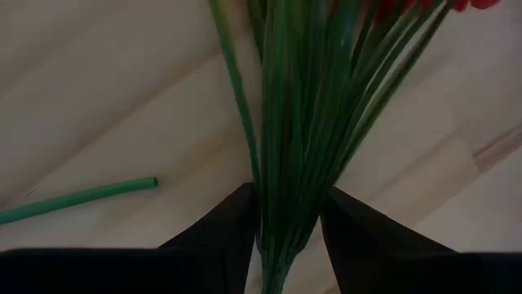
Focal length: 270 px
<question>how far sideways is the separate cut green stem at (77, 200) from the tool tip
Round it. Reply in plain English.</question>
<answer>Should be 8 cm to the left.</answer>
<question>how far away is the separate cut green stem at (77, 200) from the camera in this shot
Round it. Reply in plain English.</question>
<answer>Around 9 cm.</answer>
